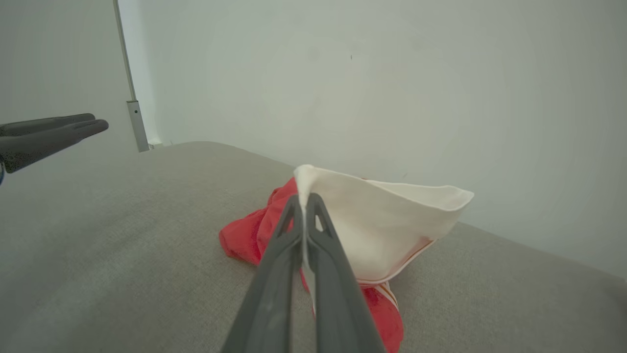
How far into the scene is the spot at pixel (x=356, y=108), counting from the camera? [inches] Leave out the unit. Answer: 23.3
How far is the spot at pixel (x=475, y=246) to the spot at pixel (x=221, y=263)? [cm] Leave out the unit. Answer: 34.2
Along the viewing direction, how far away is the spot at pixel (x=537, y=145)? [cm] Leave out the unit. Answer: 43.2
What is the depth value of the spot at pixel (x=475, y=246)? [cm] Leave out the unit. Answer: 33.7
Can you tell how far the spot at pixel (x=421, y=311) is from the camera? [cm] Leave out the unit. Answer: 23.2
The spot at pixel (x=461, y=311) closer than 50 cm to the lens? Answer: yes
